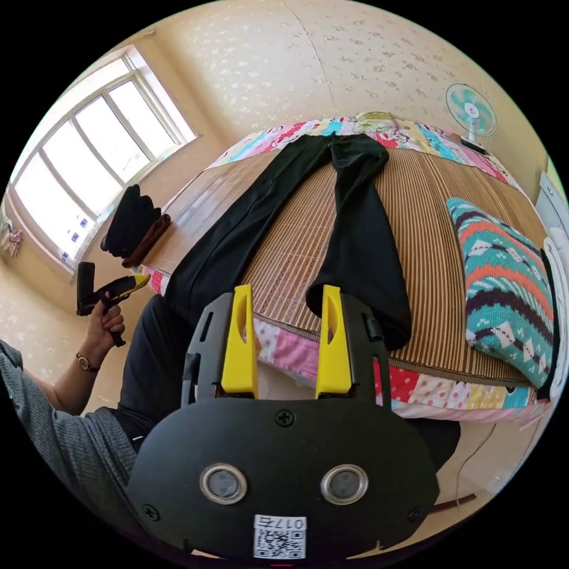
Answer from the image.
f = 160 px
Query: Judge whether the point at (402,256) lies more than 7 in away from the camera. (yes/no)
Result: yes
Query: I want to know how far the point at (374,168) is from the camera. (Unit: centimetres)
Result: It's 36 cm away.
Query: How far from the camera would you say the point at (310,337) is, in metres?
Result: About 0.23 m from the camera.
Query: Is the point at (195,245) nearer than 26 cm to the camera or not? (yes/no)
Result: no
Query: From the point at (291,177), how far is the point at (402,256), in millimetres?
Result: ~411 mm
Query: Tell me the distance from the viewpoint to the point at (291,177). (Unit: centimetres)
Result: About 46 cm from the camera.
